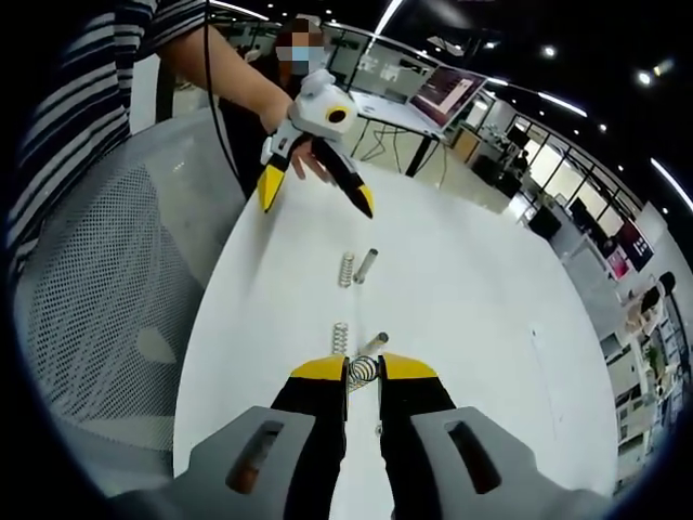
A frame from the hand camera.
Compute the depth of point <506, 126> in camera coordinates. About 4251mm.
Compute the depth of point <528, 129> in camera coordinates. About 3847mm.
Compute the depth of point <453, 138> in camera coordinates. About 4435mm.
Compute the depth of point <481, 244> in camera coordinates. About 532mm.
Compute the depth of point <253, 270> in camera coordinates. About 272mm.
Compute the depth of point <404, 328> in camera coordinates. About 288mm.
